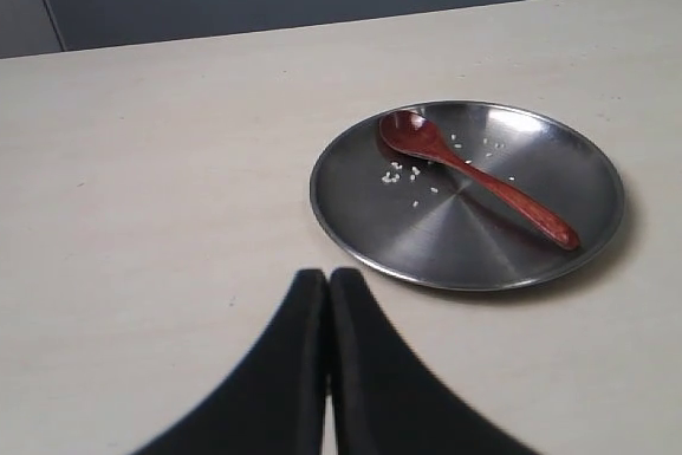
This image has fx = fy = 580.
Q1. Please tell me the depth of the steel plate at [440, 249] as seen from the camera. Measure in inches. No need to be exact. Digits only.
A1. 14

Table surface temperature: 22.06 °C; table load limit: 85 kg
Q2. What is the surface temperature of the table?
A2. The table's surface temperature is 22.06 °C.

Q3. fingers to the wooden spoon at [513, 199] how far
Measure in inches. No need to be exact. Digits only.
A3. 11

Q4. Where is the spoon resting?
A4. The spoon is resting on the round metal plate.

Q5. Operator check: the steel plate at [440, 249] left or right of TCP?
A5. right

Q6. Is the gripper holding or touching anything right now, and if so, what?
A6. Nothing, it's empty.

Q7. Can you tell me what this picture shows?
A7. A round metal plate holding a reddish-brown spoon and some small white grains sits on a pale tabletop, with dark gripper fingers in the foreground.

